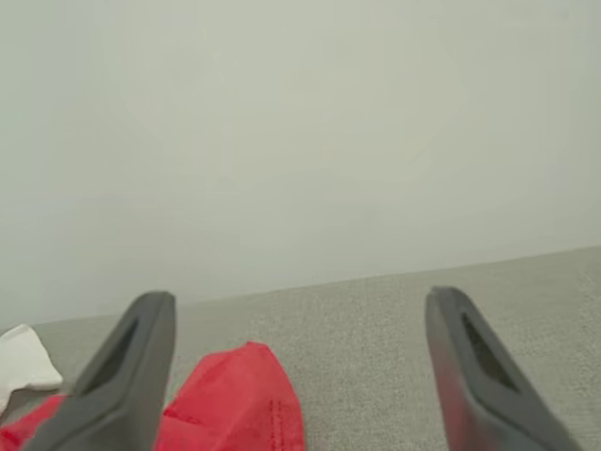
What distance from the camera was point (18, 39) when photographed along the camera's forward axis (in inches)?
24.62

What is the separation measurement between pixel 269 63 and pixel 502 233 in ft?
0.947

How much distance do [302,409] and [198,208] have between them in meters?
0.369

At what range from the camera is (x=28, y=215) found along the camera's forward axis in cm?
67.3

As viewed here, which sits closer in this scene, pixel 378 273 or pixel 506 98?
pixel 506 98

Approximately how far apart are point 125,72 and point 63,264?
0.707 ft

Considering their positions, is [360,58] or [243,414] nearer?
[243,414]

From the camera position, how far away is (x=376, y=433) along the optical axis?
296mm

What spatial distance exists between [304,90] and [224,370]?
364 mm

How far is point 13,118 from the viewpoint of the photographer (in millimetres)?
646

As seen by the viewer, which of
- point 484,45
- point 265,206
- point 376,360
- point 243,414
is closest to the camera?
point 243,414

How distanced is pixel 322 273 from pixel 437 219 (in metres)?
0.132

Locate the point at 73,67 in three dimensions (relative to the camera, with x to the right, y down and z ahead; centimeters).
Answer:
(-21.6, -15.0, 62.9)

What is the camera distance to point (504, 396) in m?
0.084

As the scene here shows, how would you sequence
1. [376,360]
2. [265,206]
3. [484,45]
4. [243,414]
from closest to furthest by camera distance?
[243,414], [376,360], [484,45], [265,206]

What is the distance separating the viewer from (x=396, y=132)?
62.5 centimetres

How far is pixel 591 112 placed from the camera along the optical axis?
23.88 inches

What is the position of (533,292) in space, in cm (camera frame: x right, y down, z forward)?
(15.7, 4.5, 41.4)

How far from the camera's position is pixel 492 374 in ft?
0.297

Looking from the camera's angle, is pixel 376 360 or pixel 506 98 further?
pixel 506 98

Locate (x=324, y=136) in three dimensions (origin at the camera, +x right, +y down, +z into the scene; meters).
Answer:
(0.025, -0.086, 0.631)

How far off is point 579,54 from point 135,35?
16.39 inches

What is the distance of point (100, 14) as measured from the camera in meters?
0.614
